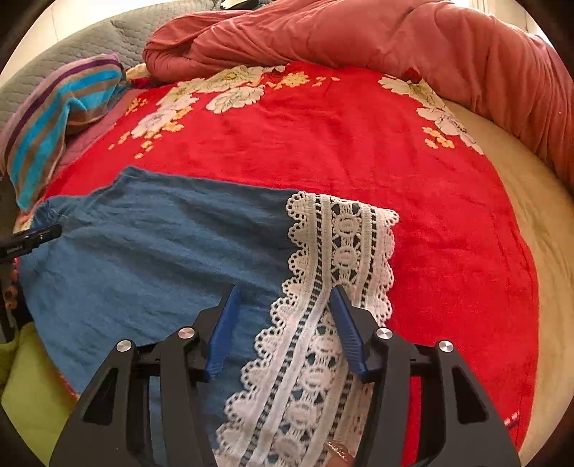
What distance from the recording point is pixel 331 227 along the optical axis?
127 millimetres

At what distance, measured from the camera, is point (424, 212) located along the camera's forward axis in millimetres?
142

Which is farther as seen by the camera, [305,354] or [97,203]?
[97,203]

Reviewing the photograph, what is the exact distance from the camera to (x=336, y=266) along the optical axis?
0.119 meters

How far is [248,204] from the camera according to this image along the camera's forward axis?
0.525 feet

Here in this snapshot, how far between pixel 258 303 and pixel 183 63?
2.684 ft

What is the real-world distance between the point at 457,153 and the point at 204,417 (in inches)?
12.55

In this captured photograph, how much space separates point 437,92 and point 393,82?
0.370 ft

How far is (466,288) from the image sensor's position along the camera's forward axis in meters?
0.100

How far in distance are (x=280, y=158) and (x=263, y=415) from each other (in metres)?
0.210

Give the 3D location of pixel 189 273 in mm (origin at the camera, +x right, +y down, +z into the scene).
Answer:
(-63, 25, 135)

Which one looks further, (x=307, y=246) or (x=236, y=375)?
(x=307, y=246)

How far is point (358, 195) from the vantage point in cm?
16.4

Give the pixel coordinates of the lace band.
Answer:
(341, 252)

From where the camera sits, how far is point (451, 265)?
0.112 m

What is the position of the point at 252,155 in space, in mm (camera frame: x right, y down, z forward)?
(-35, -88, 225)

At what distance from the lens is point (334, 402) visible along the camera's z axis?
0.075 m

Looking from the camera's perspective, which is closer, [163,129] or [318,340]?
[318,340]
